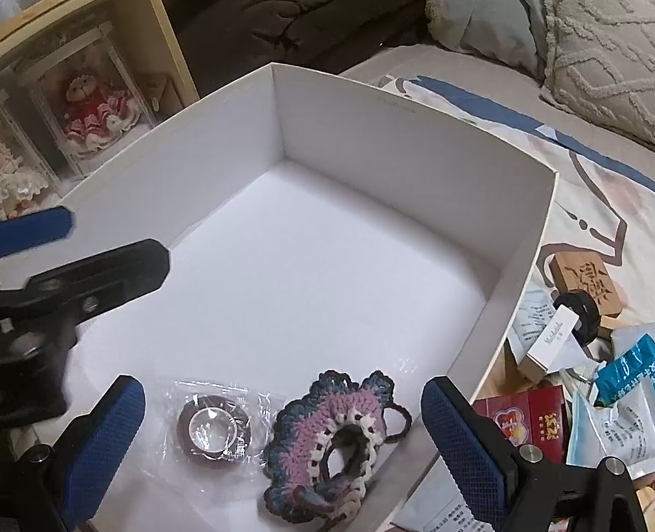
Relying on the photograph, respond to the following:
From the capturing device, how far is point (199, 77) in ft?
1.46

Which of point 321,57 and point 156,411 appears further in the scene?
point 321,57

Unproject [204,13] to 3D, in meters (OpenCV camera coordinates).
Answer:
(-0.186, -0.423, 0.440)

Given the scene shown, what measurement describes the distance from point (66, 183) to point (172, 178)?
0.33m

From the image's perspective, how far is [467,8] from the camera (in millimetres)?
555

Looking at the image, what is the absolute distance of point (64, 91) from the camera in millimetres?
390

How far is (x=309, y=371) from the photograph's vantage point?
0.788 feet

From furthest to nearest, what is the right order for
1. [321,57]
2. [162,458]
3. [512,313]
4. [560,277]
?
[321,57] > [560,277] > [162,458] > [512,313]

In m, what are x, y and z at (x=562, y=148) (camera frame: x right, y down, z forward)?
(0.316, -0.157, 0.368)

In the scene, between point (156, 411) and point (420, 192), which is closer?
point (156, 411)

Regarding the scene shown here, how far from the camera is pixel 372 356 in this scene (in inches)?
9.70

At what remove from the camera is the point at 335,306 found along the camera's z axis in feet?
0.89

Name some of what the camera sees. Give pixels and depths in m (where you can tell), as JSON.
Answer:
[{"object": "red packet", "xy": [530, 419], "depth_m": 0.179}, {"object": "white open box", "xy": [525, 244]}, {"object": "wooden block", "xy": [587, 278]}, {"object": "clear bag", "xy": [214, 425]}, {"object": "small white box", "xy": [553, 340], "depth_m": 0.198}]

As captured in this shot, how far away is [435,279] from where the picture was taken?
283mm

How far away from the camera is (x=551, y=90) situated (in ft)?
1.79

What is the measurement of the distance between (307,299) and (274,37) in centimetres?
38.3

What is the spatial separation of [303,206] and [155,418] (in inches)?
9.03

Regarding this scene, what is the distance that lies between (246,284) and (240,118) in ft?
0.50
